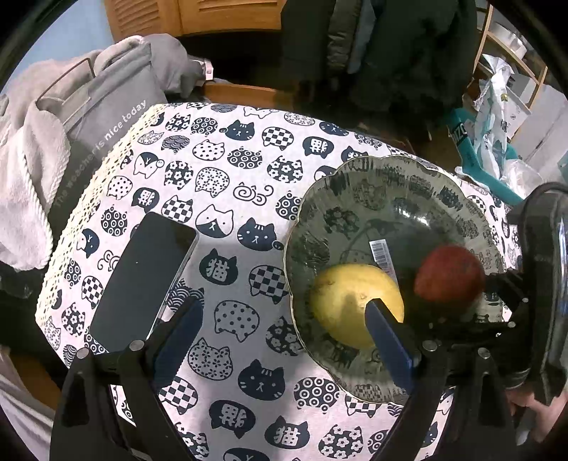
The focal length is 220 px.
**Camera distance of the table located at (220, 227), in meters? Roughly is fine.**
Its depth is about 0.22 m.

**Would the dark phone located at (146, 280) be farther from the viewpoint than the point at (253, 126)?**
No

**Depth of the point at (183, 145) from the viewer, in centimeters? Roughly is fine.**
The point at (183, 145) sits about 25 cm away.

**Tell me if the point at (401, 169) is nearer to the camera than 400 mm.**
Yes

